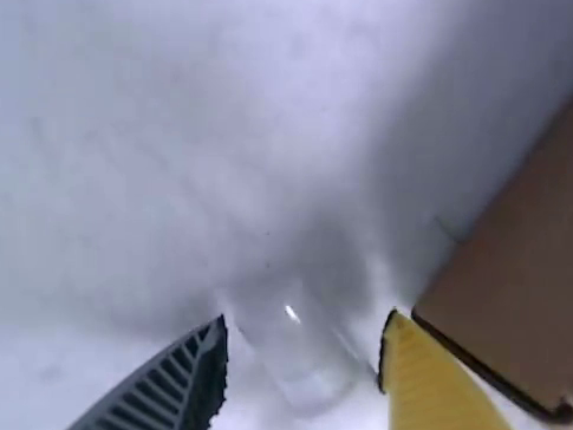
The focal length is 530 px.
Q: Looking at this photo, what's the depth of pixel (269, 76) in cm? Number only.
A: 11.8
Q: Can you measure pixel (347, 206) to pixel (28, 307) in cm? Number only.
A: 7.6
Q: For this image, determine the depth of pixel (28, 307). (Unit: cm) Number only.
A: 11.5
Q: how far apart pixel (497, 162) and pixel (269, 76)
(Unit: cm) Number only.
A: 6.0
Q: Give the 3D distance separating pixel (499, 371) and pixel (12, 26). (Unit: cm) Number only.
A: 11.2
